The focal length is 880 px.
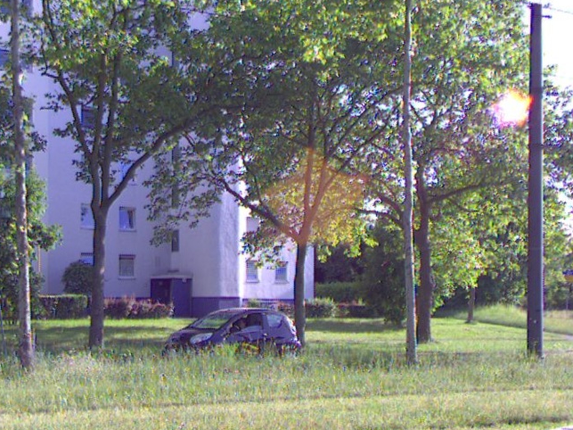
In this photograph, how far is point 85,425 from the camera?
8.68m

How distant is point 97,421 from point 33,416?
5.22 ft

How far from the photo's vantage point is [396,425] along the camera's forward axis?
9.42 metres

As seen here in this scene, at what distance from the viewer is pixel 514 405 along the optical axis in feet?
37.8

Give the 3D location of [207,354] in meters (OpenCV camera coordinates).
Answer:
(-1.54, 2.57, 16.69)

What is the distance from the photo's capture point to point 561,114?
33.0 meters

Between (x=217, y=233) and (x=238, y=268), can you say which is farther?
(x=238, y=268)

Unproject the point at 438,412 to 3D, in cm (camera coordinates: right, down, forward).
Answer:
(179, 227, 1072)

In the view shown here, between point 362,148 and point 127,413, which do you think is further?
point 362,148

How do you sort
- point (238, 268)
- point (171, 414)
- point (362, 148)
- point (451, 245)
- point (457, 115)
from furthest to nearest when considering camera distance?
point (238, 268), point (451, 245), point (362, 148), point (457, 115), point (171, 414)

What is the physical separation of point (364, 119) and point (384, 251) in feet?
64.5

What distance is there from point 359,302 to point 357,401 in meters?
47.7

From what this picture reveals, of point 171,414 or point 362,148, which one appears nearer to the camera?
point 171,414

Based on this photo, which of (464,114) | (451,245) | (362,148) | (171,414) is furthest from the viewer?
(451,245)

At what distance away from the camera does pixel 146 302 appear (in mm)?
46948

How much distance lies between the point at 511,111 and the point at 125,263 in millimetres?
27796

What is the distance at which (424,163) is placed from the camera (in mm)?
39565

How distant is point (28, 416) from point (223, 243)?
140 feet

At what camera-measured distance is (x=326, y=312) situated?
5012 cm

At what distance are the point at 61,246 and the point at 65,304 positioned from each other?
6.52 metres

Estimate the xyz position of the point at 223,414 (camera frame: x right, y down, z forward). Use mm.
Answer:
(-710, 2139, 9682)

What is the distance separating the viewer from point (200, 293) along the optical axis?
169ft

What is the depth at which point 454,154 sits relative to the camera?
36.3m
